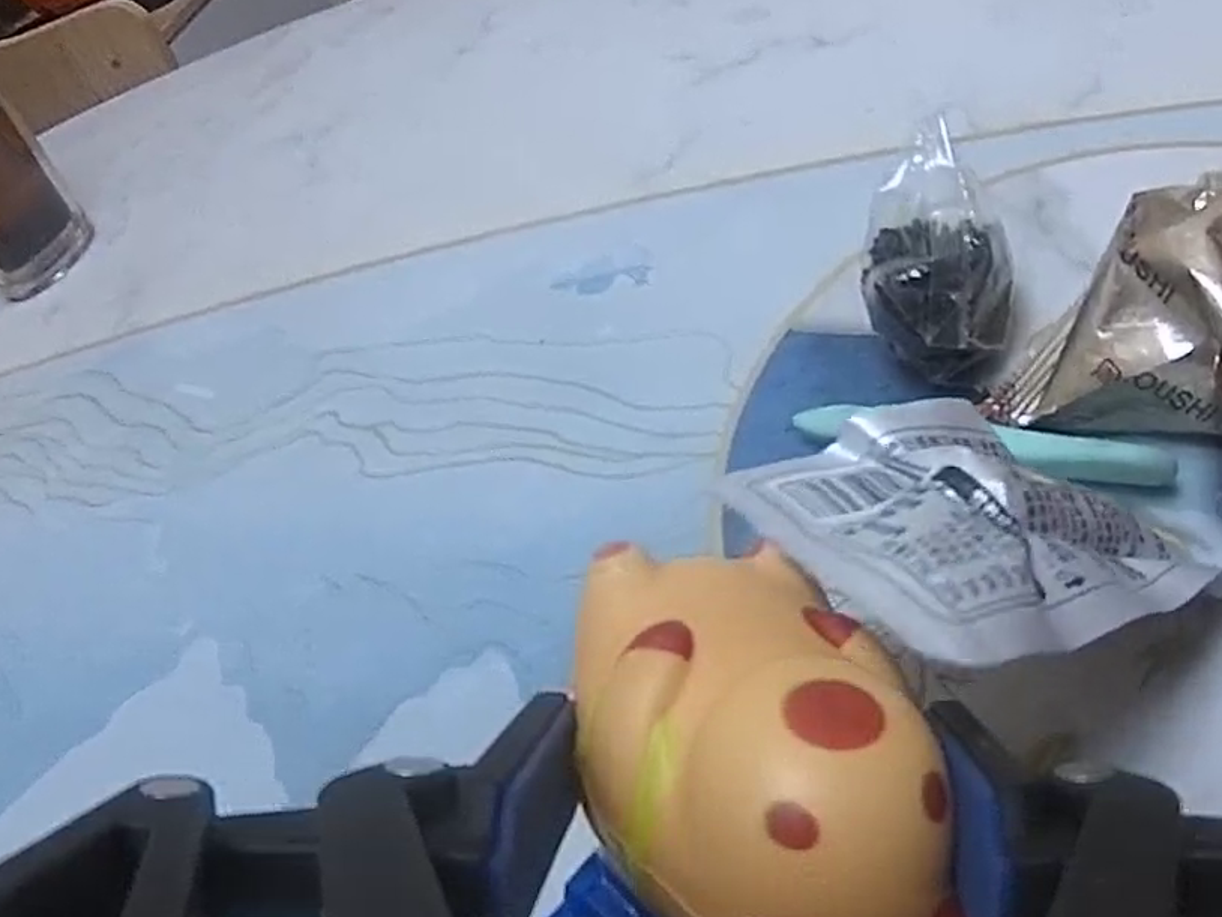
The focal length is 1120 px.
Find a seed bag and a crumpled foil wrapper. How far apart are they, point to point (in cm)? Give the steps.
Seed bag: at (939, 276), depth ≈ 26.9 cm
Crumpled foil wrapper: at (1201, 321), depth ≈ 23.0 cm
Difference across the image ≈ 5.5 cm
Depth difference = 26.9 − 23.0 = 3.9 cm
Total distance = √(difference across the image² + depth difference²) = √(5.5² + 3.9²) = 6.7 cm
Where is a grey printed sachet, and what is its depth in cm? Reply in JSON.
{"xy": [976, 547], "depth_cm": 20.5}
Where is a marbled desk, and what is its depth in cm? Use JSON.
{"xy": [631, 36], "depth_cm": 48.3}
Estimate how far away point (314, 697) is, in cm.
27.3
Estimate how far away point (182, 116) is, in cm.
60.1
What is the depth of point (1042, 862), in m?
0.09
